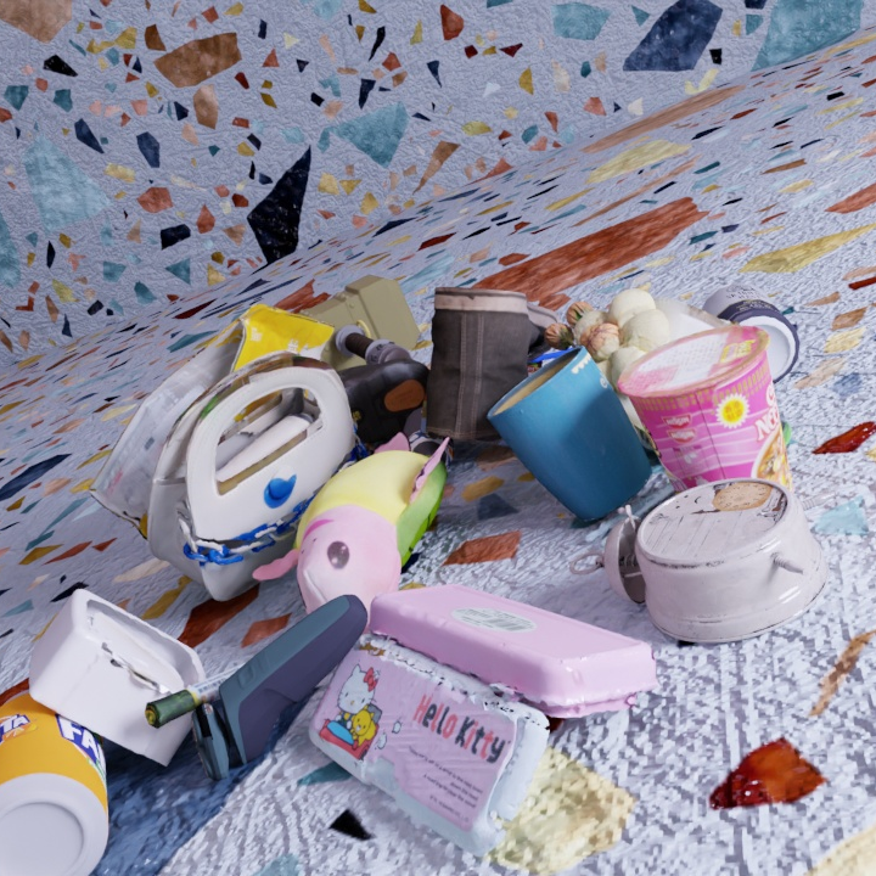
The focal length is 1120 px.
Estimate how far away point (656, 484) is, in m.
0.764
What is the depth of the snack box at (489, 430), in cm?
105.1
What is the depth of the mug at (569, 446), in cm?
80.9
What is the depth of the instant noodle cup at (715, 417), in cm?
71.2
